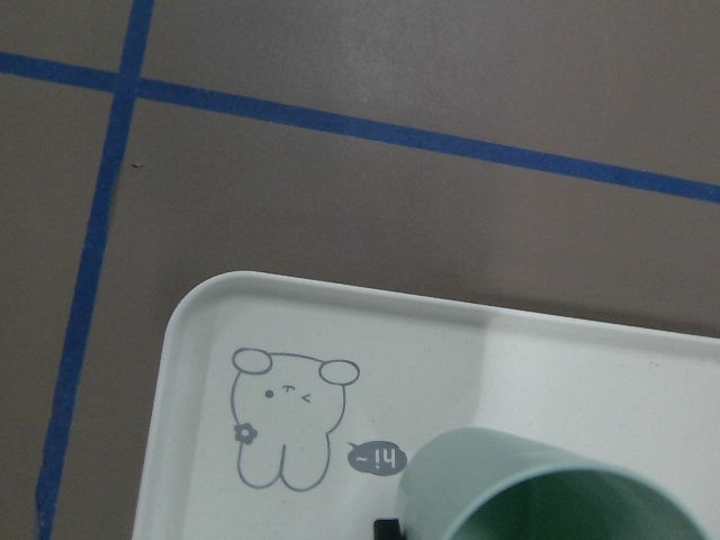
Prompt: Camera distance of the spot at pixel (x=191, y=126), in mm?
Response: Depth: 252 millimetres.

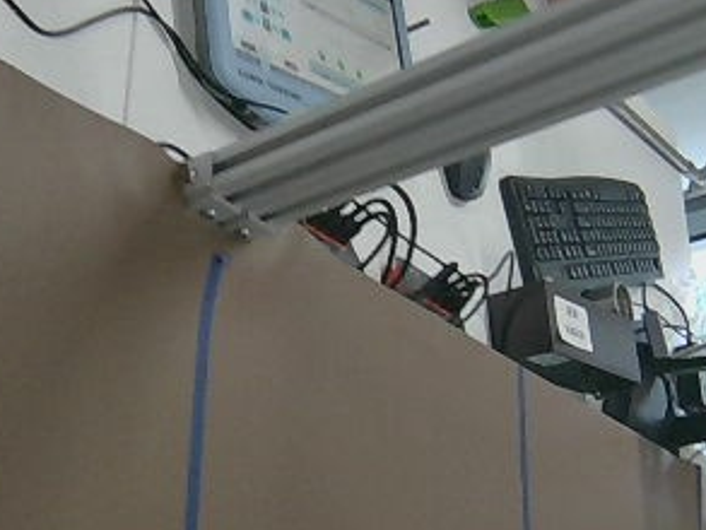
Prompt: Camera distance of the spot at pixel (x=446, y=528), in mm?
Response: Depth: 827 millimetres.

